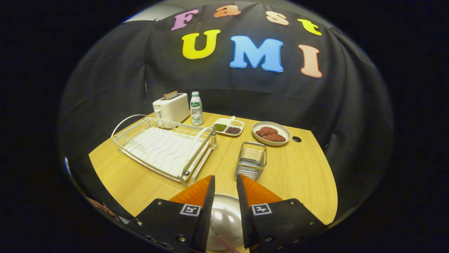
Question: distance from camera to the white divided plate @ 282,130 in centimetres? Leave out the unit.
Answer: 56.8

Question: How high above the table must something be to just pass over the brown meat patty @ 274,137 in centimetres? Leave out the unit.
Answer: 1.8

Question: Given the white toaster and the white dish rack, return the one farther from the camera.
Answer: white toaster

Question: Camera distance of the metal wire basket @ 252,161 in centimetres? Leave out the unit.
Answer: 35.9

